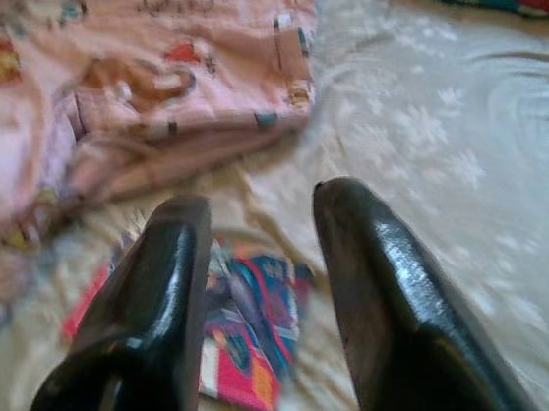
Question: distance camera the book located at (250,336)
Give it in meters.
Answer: 0.361 meters

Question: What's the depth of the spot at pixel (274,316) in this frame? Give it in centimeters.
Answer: 37.7 centimeters

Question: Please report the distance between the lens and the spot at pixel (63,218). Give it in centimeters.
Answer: 42.4 centimeters

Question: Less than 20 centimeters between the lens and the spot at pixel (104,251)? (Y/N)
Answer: N

